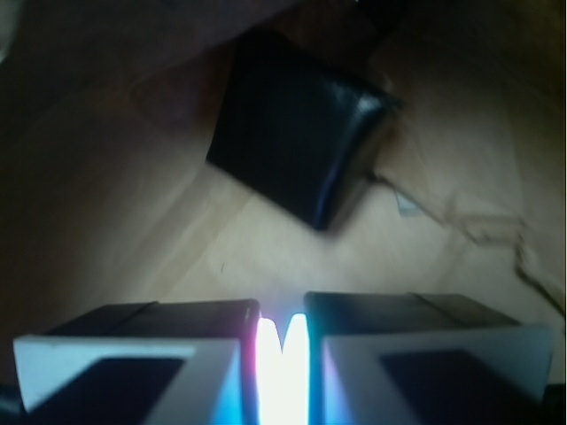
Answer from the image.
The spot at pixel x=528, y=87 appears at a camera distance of 8.9cm.
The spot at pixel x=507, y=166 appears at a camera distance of 9.0cm.
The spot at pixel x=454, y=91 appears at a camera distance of 9.9cm.
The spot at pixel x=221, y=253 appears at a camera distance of 11.2cm.
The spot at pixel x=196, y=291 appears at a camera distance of 11.0cm.
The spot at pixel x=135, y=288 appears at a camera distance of 11.1cm.
